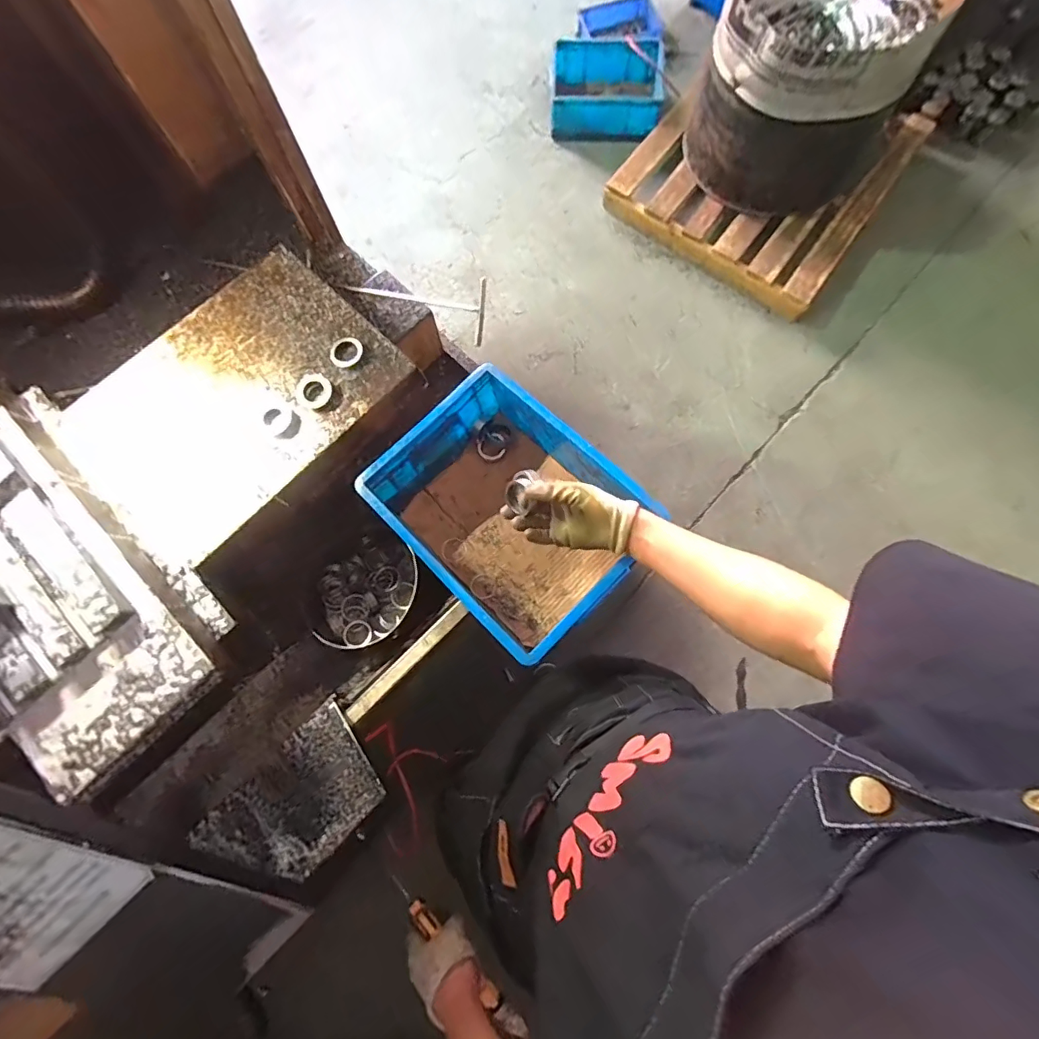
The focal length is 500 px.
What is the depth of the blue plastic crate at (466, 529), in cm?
71.1
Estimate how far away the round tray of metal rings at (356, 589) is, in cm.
82.2
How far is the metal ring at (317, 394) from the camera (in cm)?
70.0
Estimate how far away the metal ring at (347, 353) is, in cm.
71.5
